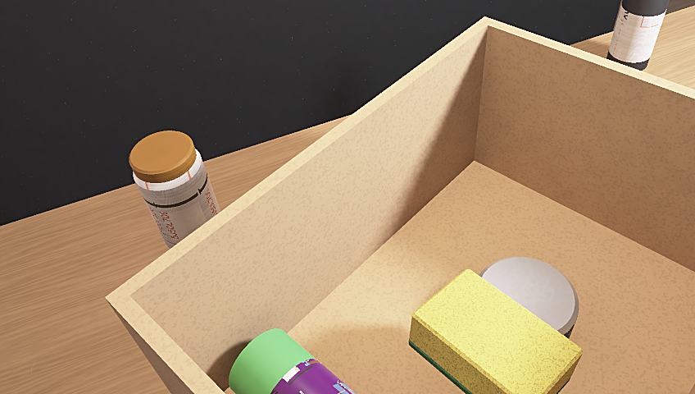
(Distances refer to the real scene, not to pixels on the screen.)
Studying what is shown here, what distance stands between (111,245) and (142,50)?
0.452 m

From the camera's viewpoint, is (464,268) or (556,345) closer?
(556,345)

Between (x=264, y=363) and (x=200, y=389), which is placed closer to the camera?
(x=200, y=389)

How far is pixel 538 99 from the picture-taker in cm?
53.2

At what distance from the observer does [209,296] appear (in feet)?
1.335

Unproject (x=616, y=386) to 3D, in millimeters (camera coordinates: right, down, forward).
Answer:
(212, 149, 456)

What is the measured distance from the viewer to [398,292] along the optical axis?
0.532m

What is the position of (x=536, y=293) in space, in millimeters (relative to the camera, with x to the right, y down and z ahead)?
(157, 80, 479)

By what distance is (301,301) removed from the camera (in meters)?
0.505

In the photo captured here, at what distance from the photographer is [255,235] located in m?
0.413

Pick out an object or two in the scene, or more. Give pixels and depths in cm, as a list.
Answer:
- sponge (490,341): 40.6 cm
- jar (173,184): 51.6 cm

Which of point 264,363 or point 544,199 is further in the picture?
point 544,199

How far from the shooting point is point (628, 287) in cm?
51.6

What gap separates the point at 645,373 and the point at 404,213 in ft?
0.811

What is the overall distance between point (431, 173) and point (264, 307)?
220 mm

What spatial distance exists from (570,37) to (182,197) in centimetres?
106.2

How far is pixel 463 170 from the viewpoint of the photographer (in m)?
0.634

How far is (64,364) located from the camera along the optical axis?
1.686 ft
